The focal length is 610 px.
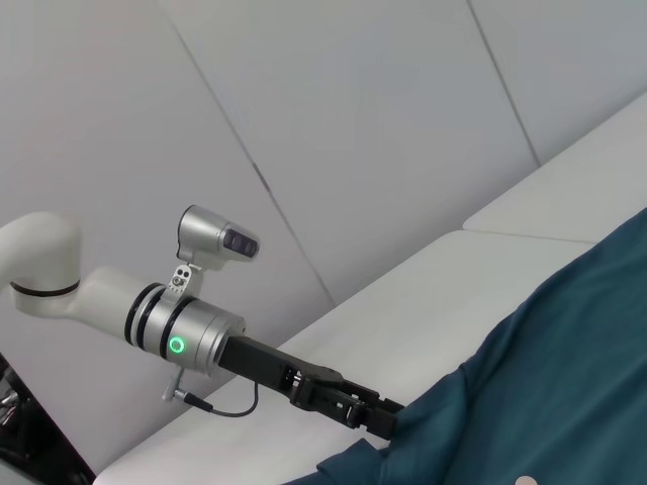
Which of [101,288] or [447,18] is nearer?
[101,288]

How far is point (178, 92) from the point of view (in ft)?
2.69

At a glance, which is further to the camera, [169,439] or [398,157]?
[398,157]

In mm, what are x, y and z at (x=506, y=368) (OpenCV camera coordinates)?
(150, 104, 520)

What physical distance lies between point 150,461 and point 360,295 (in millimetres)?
345

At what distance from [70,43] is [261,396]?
1.626 ft

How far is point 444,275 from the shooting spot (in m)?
0.78

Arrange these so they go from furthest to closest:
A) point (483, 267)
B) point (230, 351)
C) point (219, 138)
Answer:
1. point (219, 138)
2. point (483, 267)
3. point (230, 351)

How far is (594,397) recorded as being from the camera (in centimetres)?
43.1

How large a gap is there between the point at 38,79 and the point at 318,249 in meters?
0.43

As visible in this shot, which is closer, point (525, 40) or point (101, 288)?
point (101, 288)

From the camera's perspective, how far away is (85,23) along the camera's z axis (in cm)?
77.1

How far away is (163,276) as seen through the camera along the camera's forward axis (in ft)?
2.78

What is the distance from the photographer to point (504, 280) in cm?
67.8

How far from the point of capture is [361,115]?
89.6cm

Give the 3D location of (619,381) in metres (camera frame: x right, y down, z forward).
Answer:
(0.203, 0.095, 0.433)

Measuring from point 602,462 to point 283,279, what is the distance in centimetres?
58.0

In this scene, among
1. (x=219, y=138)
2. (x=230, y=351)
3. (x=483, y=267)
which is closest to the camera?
(x=230, y=351)

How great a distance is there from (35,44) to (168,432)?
1.682 ft

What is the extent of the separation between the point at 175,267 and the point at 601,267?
54.1 cm

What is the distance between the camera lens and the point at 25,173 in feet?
2.53

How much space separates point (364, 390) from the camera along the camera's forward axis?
1.701 feet

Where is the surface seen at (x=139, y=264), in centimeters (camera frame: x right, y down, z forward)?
(-25.8, 2.5, 83.3)
